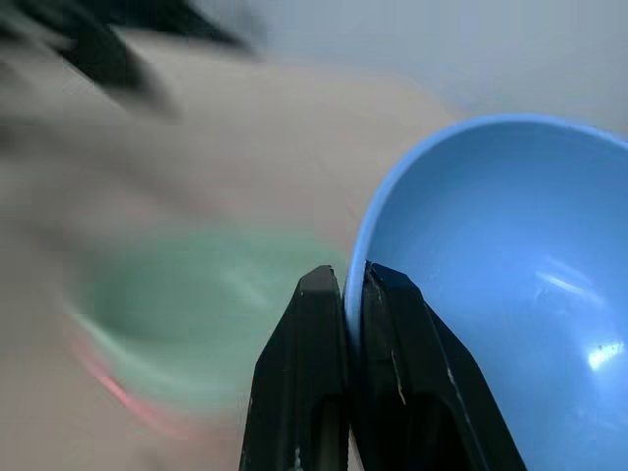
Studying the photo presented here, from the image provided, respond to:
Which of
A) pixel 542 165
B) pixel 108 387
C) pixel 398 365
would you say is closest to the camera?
pixel 398 365

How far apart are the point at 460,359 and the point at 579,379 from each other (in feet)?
0.325

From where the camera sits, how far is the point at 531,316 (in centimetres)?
13.6

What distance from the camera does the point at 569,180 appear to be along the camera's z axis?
0.424ft

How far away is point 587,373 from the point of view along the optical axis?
0.432 feet

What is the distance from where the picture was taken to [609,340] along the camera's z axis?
0.134 m

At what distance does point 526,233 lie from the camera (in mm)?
137

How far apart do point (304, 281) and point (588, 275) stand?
118 millimetres

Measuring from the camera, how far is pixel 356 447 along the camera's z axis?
6.9cm

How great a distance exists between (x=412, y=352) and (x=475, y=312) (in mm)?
79

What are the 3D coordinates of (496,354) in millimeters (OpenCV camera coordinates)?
(63, 41, 130)

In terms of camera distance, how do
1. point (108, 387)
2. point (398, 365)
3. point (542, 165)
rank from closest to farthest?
point (398, 365)
point (542, 165)
point (108, 387)

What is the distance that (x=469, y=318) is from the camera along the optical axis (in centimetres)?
13.0

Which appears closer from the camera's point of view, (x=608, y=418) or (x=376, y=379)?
(x=376, y=379)

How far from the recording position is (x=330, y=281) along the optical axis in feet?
0.259

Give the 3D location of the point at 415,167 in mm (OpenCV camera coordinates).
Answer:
(26, -17, 96)

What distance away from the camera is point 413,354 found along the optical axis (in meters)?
0.063

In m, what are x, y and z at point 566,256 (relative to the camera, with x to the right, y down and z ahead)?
(0.093, 0.008, 0.139)

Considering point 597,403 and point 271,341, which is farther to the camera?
point 597,403

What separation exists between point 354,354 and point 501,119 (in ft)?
0.265

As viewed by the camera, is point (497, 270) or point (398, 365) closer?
point (398, 365)

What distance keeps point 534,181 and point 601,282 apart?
0.046 metres

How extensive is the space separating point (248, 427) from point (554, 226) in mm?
129
